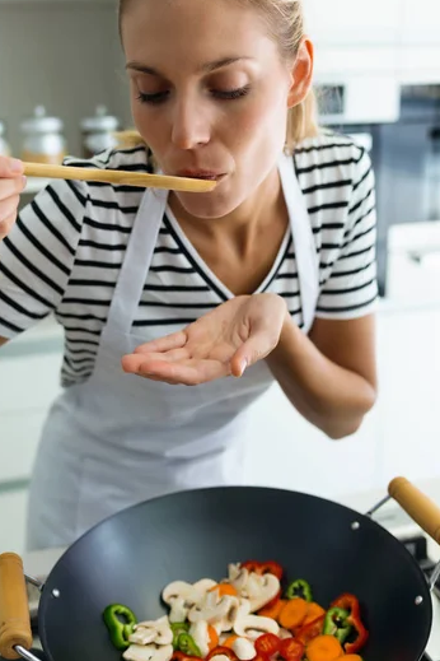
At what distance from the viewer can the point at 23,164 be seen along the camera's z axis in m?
0.66

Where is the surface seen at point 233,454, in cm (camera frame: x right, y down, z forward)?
(2, 18, 117)

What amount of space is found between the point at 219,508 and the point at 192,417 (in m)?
0.29

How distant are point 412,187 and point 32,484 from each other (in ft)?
3.94

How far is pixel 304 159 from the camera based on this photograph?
101 cm

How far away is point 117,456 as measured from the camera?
112 cm

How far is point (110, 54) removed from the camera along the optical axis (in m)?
1.95

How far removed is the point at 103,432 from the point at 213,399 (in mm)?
172

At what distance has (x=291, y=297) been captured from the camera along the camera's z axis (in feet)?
3.34

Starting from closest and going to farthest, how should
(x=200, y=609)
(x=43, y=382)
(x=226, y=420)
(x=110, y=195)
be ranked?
(x=200, y=609), (x=110, y=195), (x=226, y=420), (x=43, y=382)

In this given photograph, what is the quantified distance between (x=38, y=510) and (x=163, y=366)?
0.58 meters

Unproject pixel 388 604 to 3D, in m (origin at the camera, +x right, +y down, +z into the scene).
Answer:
(0.14, 0.23, 0.68)

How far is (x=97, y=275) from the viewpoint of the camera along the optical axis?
0.94m

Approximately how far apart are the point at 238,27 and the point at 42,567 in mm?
566

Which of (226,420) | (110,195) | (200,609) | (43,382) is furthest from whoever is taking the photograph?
(43,382)

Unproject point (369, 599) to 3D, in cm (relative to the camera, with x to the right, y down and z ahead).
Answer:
(13, 24, 71)

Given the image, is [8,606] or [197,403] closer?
[8,606]

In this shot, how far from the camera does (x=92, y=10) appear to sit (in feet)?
6.26

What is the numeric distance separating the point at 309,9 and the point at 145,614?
1382 millimetres

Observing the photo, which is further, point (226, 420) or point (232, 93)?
point (226, 420)

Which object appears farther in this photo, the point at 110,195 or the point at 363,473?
the point at 363,473

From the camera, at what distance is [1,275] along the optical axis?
90 centimetres

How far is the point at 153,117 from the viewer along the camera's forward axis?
79 cm
